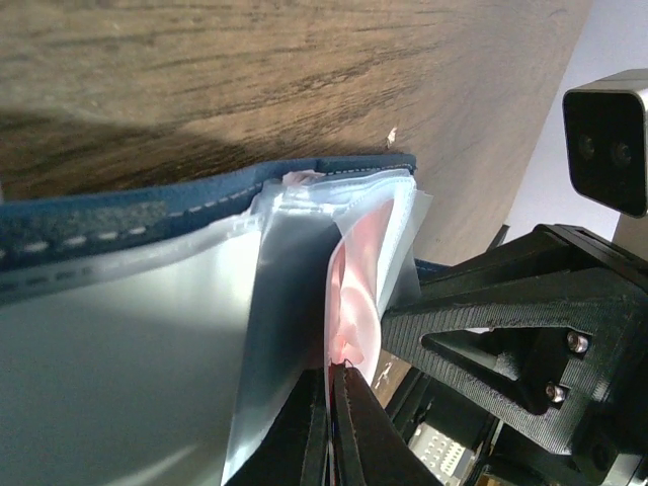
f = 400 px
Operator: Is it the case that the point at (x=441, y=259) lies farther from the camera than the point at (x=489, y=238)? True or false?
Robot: false
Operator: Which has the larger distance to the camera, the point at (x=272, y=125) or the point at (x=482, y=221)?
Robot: point at (x=482, y=221)
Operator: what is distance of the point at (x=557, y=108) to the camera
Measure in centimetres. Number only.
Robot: 50.6
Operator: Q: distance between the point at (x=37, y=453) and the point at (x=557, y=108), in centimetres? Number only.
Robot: 60.0
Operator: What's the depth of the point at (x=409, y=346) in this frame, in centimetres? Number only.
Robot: 14.2
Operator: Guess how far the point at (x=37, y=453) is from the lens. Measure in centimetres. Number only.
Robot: 4.9
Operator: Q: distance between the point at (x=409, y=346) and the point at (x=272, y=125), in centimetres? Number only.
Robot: 10.1
